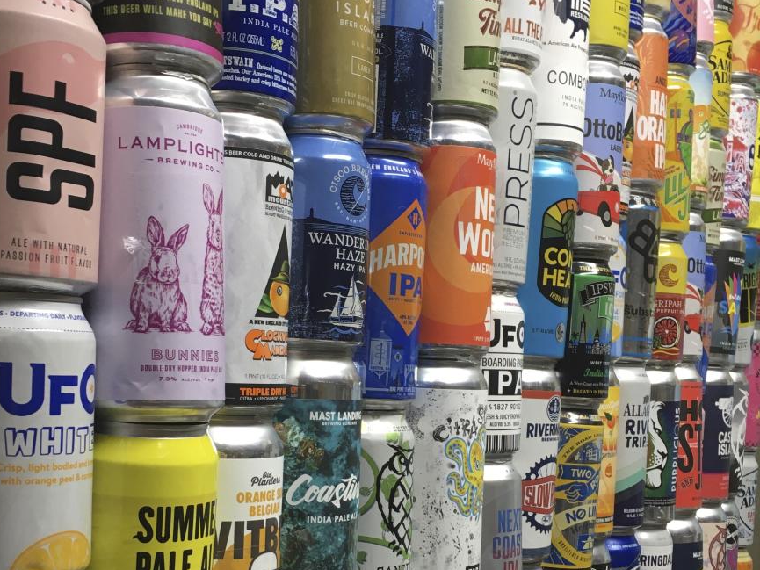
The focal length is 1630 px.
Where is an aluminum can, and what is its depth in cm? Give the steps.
Position in the image: (163, 248)
Opposite edges: (163, 75), (163, 416)
Apparent size = 416 − 75 = 341 px
Actual size ≈ 15.6 cm
Distance from the camera = focal length × actual size / apparent size = 1630 × 15.6 / 341 = 74.6 cm
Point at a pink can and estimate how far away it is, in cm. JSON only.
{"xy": [17, 140], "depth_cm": 69.2}
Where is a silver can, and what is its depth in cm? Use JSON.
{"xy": [448, 467], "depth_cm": 97.2}
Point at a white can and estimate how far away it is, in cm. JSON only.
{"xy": [10, 439], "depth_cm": 69.5}
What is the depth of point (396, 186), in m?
0.92
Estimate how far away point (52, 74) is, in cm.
69.8
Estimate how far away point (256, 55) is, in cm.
81.2
